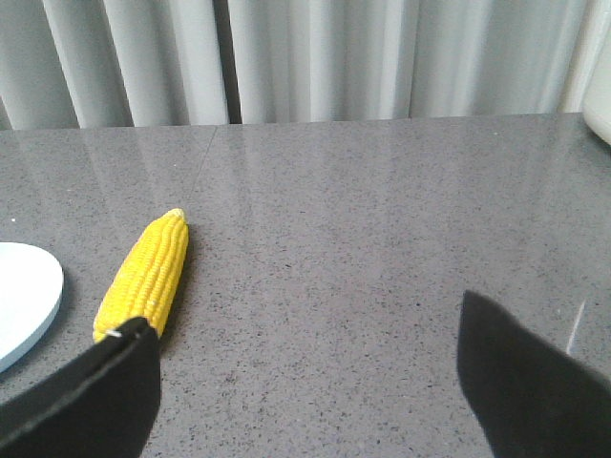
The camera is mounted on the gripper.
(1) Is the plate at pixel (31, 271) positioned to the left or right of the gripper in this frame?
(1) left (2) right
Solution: 1
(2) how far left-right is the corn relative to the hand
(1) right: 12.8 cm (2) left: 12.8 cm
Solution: 2
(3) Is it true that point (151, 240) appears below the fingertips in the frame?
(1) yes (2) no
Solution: 2
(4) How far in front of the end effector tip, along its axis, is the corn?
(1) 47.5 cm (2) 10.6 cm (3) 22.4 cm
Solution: 3
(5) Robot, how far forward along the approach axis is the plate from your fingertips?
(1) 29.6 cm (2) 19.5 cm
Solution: 1
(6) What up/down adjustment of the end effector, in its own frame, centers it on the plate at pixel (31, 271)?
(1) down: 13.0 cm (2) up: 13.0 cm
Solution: 1
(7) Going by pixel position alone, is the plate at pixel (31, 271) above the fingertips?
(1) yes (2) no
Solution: 1
